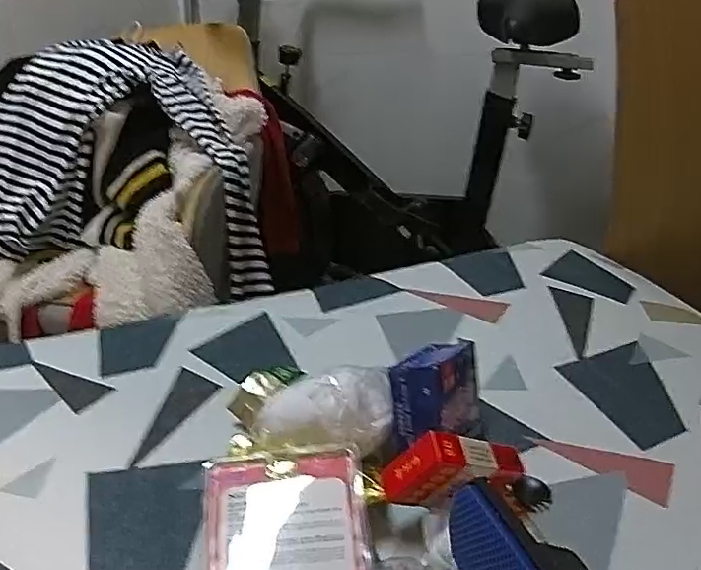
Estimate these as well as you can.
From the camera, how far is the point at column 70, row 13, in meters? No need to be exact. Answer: around 1.2 metres
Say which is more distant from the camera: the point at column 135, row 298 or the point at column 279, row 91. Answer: the point at column 279, row 91
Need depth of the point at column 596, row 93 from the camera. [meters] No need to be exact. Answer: around 1.3 metres
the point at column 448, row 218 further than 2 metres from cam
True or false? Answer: false
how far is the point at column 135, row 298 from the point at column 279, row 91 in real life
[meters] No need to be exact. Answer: around 0.7 metres
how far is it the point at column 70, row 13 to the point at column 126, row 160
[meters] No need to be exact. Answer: around 0.6 metres
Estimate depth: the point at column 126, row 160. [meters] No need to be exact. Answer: around 0.9 metres
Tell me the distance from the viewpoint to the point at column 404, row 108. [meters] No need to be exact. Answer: around 1.5 metres
